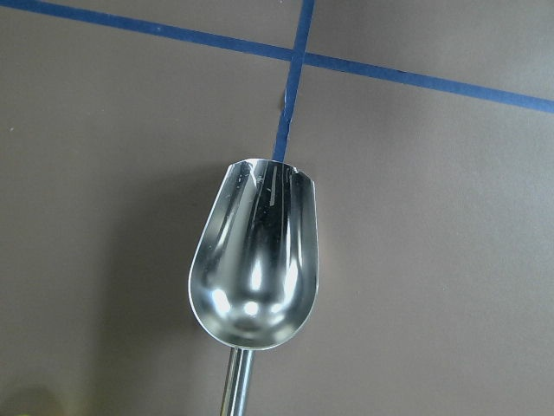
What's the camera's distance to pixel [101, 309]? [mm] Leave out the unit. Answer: 344
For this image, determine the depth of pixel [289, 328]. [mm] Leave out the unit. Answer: 308
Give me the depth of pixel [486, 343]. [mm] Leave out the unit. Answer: 352
